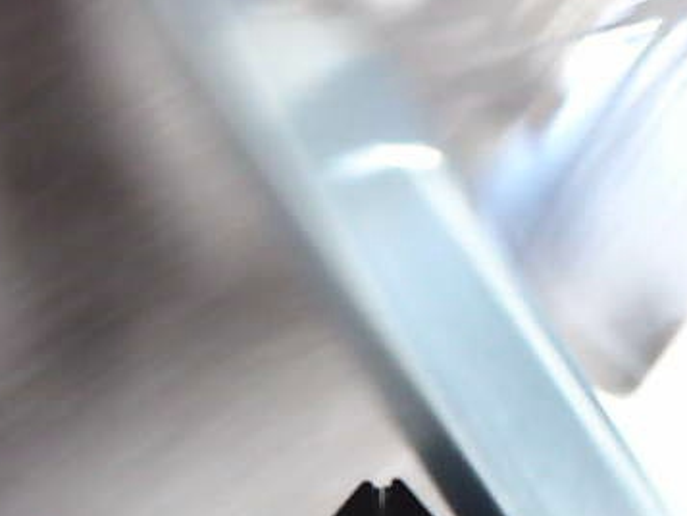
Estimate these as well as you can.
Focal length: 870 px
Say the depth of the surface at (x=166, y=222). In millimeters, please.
Around 176 mm
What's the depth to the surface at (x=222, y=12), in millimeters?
Around 178 mm
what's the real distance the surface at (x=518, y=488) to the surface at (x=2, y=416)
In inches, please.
Around 3.9 in
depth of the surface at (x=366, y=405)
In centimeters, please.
Around 21.5 cm
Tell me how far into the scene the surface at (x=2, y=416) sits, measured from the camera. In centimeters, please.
Around 14.2 cm
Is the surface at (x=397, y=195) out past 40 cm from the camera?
Nope
